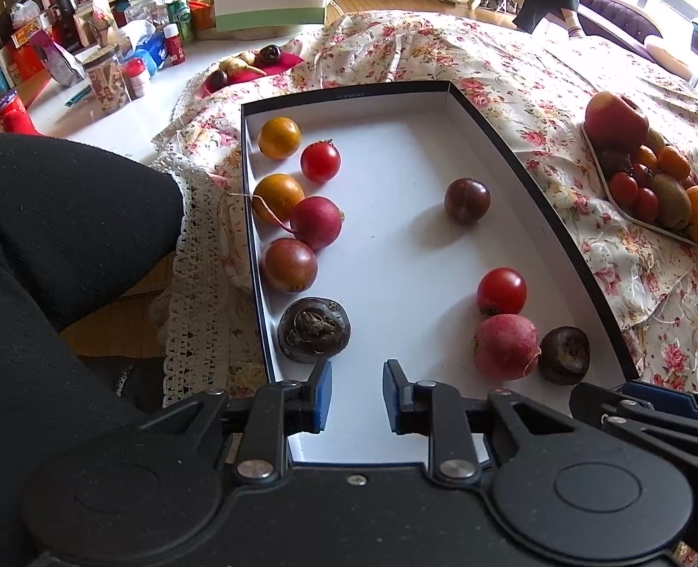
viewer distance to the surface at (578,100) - 33.8 cm
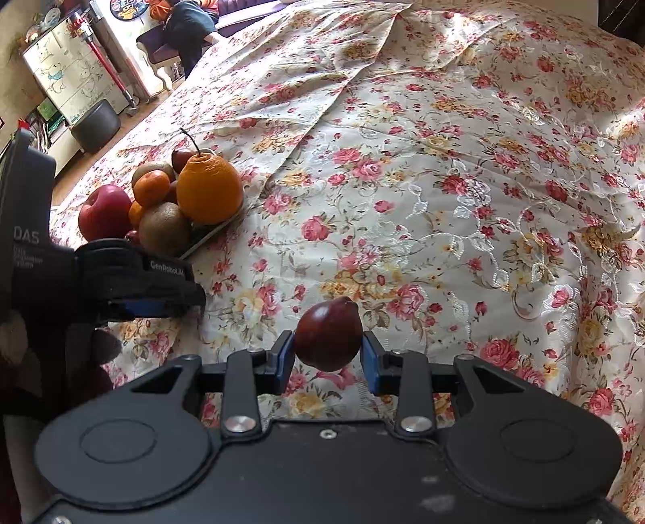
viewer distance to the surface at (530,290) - 18.0 cm
